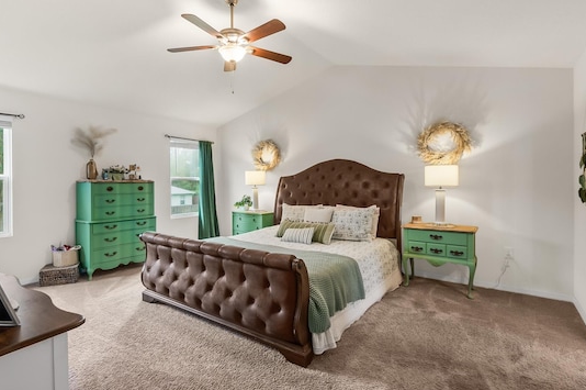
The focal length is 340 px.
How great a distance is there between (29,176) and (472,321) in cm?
502

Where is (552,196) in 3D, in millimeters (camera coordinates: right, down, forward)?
(2683, 9, 3682)

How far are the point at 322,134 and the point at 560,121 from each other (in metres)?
2.72

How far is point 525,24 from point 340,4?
57.8 inches

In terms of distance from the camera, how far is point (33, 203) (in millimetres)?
4034

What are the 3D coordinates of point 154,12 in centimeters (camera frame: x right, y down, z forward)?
(-125, -164, 300)

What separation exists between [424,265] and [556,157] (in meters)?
1.82

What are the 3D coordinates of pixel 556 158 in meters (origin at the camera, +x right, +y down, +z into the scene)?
(2.71, -0.38, 3.65)

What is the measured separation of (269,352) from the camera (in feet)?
8.26

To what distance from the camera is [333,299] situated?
260 centimetres

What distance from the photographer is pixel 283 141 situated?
5.44m

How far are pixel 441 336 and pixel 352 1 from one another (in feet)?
9.12

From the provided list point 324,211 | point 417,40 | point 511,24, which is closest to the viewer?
point 511,24

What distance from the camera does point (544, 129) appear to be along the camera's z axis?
3.70m

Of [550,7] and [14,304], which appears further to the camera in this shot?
[550,7]

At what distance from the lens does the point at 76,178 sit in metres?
4.43

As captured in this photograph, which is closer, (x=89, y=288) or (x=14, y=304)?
(x=14, y=304)

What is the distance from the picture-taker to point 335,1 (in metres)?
2.81

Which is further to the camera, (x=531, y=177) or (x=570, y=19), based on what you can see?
(x=531, y=177)

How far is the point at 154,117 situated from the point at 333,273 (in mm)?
4042

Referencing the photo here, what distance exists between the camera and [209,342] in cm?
265

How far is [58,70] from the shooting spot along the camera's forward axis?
3.59 m

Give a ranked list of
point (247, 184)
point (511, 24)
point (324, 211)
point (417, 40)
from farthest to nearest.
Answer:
1. point (247, 184)
2. point (324, 211)
3. point (417, 40)
4. point (511, 24)
